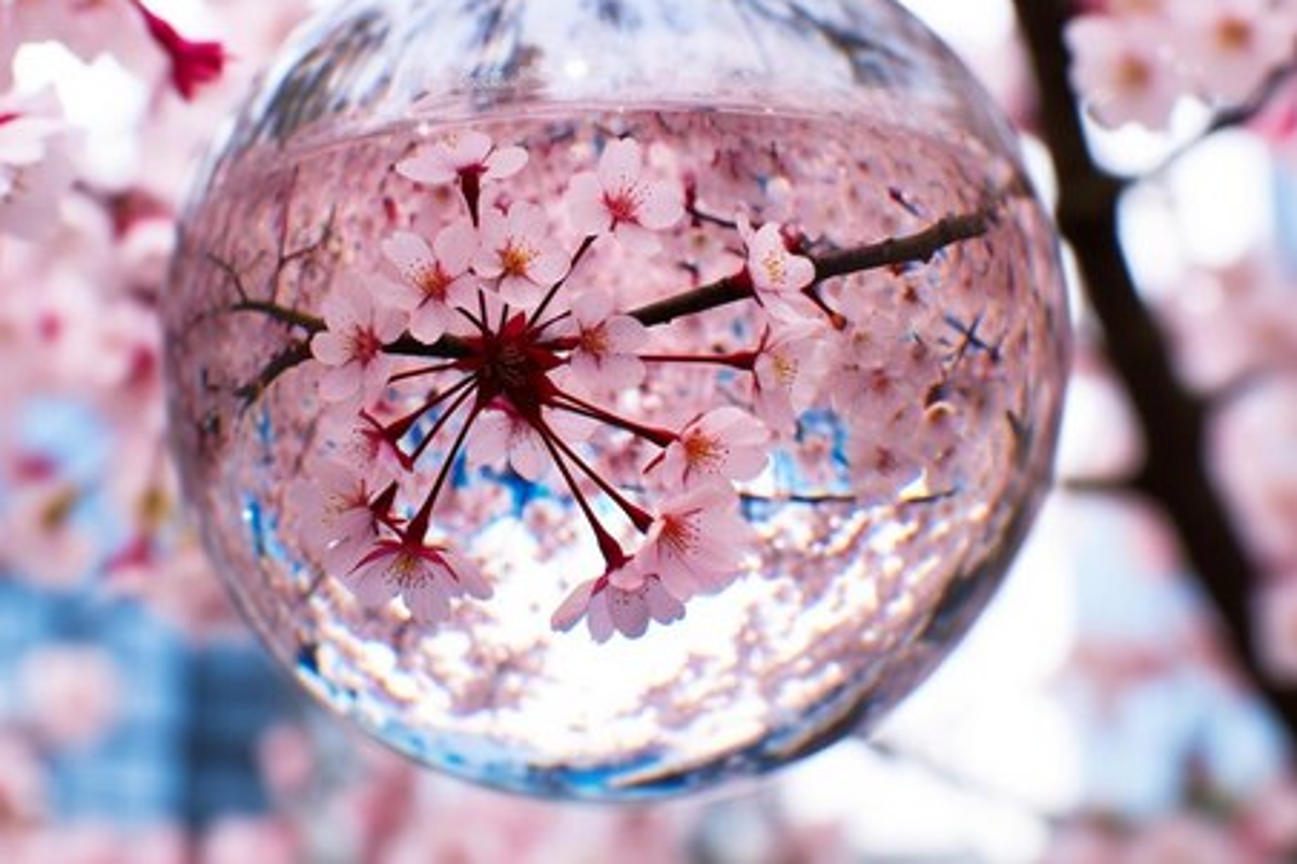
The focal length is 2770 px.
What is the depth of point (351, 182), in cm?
24.4
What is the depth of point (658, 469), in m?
0.237
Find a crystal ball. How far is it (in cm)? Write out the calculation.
Location: (612, 351)
Edges: (242, 609), (982, 93)
Size in pixels = √((982 − 242)² + (609 − 93)²) = 902 px
Physical size ≈ 8.0 cm
Depth = focal length × physical size / size in pixels = 2770 × 8.0 / 902 = 24.6 cm
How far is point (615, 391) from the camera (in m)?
0.235
